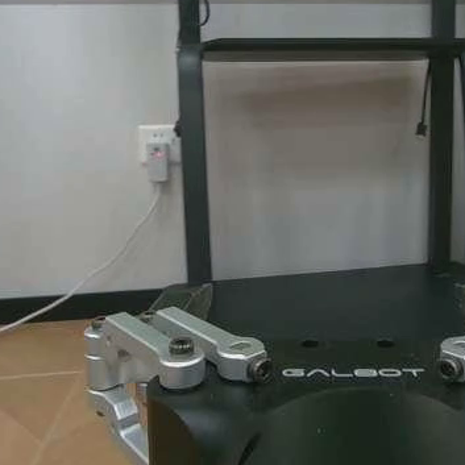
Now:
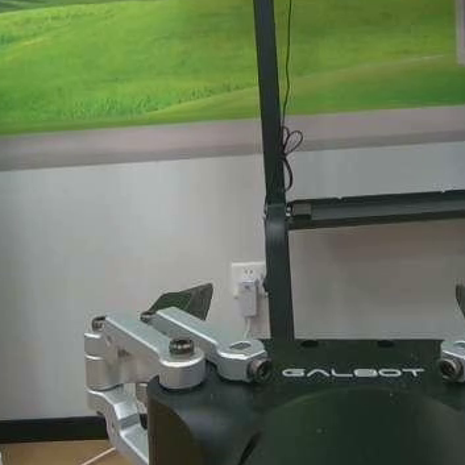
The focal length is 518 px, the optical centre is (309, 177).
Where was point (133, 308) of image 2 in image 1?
[23, 176]
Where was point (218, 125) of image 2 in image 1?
out of view
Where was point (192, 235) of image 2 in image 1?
[94, 92]
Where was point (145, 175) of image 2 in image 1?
[38, 20]
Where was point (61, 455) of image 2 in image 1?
out of view
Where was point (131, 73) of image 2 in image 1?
out of view
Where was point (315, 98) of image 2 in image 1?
out of view
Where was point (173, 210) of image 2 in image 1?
[71, 62]
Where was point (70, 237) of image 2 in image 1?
out of view
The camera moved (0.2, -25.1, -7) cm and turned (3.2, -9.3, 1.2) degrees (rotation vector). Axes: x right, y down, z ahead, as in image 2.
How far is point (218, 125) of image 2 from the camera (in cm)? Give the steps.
Match in image 1: out of view, so can't triangulate
Depth by eye ≈ 121.4 cm
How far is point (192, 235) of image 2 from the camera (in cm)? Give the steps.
Match in image 1: (94, 92)
Lens distortion: small
With the camera's turn undone = (94, 92) rotated by (-3.2, 9.3, -1.2) degrees = (187, 128)
Shift in y = 128 − 235 = -107 px
Pixels from centre = 128 − 177 = -49 px
Depth = (focal length × move down − pixels from centre × move ahead) / shift = (518 × (-25.1) − (-49) × (-7)) / (-107) = (-13001.8 − 343) / (-107) = -13344.8 / (-107) = 124.7 cm
